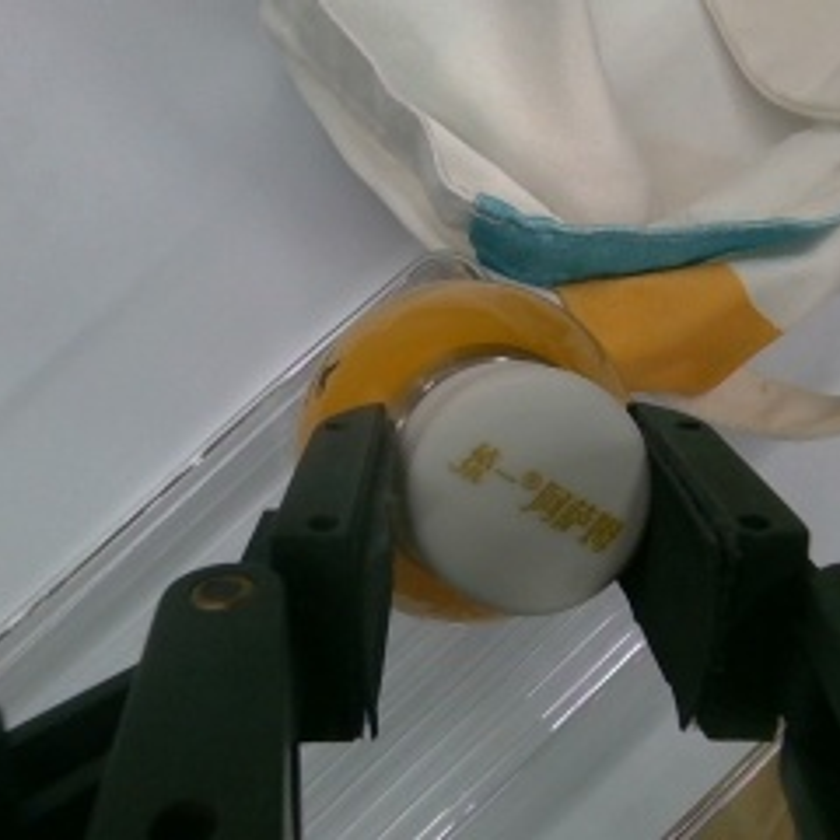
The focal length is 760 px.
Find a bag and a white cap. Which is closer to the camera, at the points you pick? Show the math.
Bag: pixel (684, 162), depth ≈ 26.0 cm
White cap: pixel (523, 446), depth ≈ 9.1 cm
Depths: 9.1 < 26.0
Answer: white cap
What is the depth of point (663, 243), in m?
0.168
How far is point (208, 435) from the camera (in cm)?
24.9
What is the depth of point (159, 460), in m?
0.248
